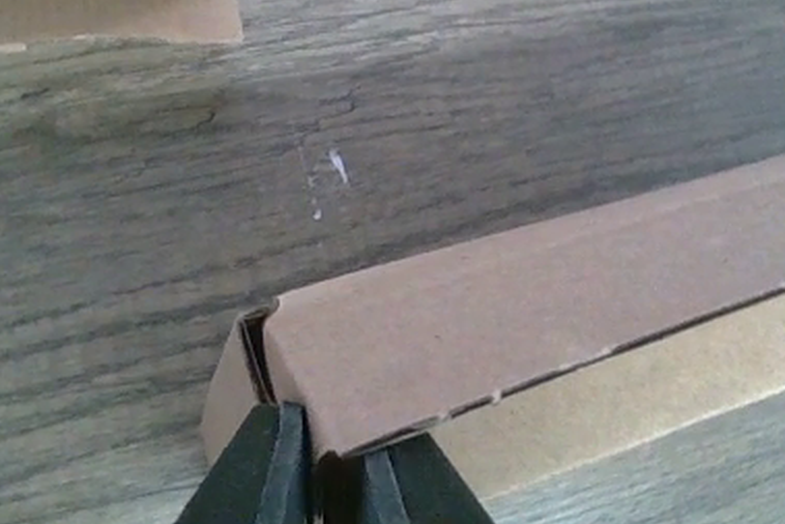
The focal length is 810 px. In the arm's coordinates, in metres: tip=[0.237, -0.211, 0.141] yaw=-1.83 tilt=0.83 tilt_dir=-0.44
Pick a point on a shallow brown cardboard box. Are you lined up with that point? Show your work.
Shallow brown cardboard box: pixel (647, 282)
Going straight down, the gripper lands at: (332, 452)
Gap right in the image ≈ 0.040 m
Gap up in the image ≈ 0.021 m
Image right, in the arm's axes = (cos(yaw), sin(yaw)) = (cos(-1.83), sin(-1.83)) = (-0.256, -0.967)
Image up, in the arm's axes = (-sin(yaw), cos(yaw)) = (0.967, -0.256)
Move = gap right × image right + gap up × image up = 0.040 × (-0.256, -0.967) + 0.021 × (0.967, -0.256) = (0.010, -0.044) m
Goal = tip + move = (0.237, -0.211) + (0.010, -0.044) = (0.247, -0.255) m
Distance to move = √(0.010² + (-0.044)²) = 0.045 m
Lined up (within 0.02 m)? 0.045 ≥ 0.02, so no
